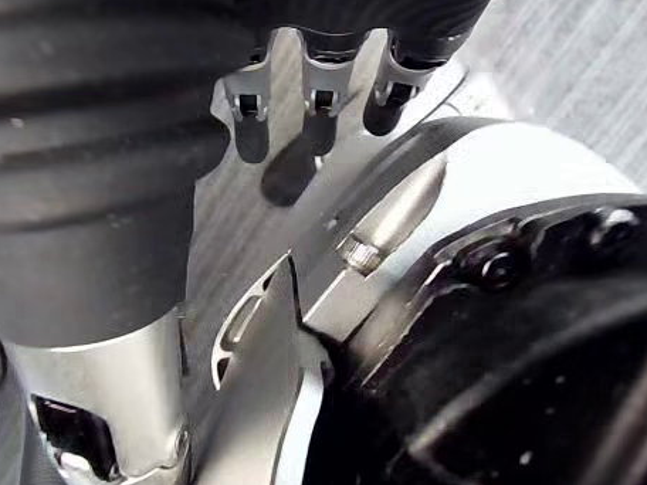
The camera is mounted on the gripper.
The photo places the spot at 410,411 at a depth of 3.4 in.
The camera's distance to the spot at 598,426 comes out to 3.2 in.
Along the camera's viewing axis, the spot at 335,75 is 6.7 in out.
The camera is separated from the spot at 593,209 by 3.9 in.
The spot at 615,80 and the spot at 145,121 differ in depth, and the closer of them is the spot at 145,121.
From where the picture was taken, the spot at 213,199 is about 21.7 in away.
